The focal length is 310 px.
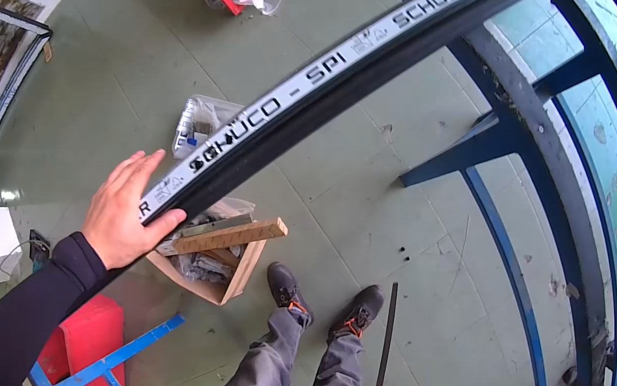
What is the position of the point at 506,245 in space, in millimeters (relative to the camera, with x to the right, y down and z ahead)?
(436, 97, 549)

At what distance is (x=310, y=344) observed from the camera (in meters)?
1.18

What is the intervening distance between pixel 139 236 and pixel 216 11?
51.89 inches

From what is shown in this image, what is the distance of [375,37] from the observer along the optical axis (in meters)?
0.27

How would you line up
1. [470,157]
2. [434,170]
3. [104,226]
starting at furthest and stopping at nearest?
1. [434,170]
2. [470,157]
3. [104,226]

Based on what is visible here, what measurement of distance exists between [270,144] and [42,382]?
0.95 meters

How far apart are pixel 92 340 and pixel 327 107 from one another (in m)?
1.44

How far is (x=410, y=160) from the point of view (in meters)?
1.11

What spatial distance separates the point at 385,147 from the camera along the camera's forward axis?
112.2 cm

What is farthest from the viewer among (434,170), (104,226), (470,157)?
(434,170)

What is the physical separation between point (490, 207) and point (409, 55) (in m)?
0.40

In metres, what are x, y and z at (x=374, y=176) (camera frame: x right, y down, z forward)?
(0.252, -0.066, 1.138)

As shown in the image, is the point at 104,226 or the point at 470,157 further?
the point at 470,157

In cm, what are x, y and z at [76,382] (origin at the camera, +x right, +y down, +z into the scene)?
(-72.0, 61.0, 61.7)

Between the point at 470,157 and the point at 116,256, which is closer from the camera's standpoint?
the point at 116,256

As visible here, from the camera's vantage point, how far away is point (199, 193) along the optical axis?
0.36 metres

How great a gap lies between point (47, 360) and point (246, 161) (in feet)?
6.92

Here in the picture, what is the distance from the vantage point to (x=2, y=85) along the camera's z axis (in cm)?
152.2

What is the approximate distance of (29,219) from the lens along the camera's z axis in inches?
57.94

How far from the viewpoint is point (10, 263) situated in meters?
1.40

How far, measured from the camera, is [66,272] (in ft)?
0.78

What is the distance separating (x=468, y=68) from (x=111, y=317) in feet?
5.53

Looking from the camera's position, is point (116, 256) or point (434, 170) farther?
point (434, 170)
